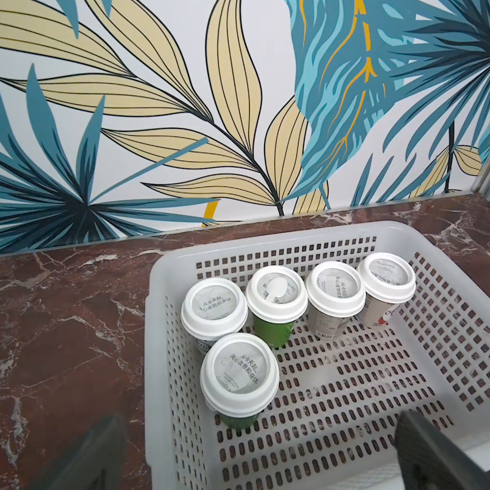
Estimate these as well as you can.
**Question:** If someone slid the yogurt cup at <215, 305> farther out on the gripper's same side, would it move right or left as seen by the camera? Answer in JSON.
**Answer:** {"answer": "left"}

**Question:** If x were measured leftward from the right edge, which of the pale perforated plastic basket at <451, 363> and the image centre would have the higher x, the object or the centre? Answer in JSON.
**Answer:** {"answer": "the centre"}

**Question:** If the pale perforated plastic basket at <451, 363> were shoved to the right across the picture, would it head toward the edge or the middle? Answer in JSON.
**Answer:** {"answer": "the edge"}

